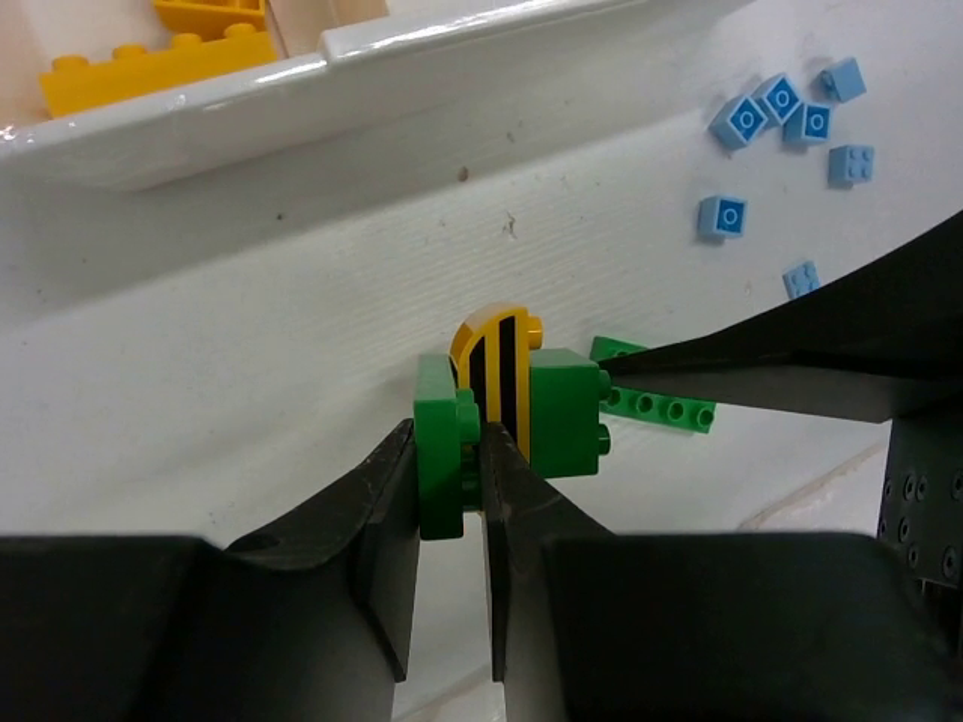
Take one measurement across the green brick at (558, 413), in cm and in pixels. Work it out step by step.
Actual span ≈ 1.8 cm
Opposite edges: (531, 413), (598, 413)
Apparent span = 598 - 531 = 67 px
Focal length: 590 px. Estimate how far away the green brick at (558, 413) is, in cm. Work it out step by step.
Depth = focal length * actual span / apparent span = 590 * 1.8 / 67 = 15.9 cm
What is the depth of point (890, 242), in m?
0.292
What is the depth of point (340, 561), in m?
0.063
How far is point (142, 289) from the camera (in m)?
0.199
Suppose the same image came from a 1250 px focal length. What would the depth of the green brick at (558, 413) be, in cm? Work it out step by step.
Depth = focal length * actual span / apparent span = 1250 * 1.8 / 67 = 33.6 cm
